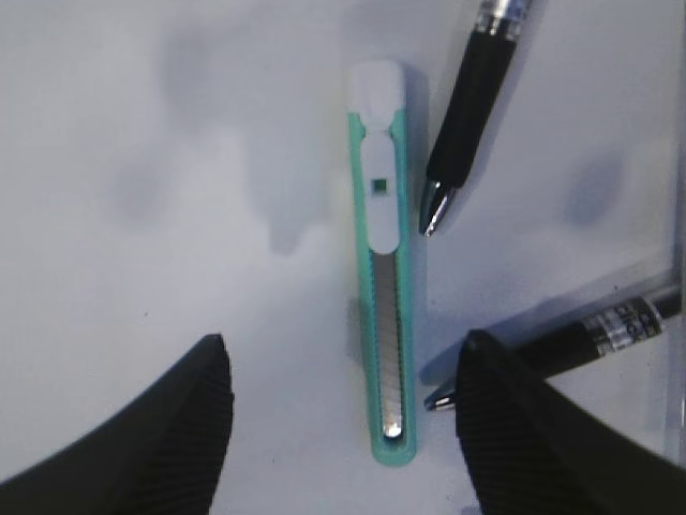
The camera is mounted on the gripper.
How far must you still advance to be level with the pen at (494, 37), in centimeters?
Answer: 4 cm
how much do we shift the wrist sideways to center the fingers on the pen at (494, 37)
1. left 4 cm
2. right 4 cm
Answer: 2
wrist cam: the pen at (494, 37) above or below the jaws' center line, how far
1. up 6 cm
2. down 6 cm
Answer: 1
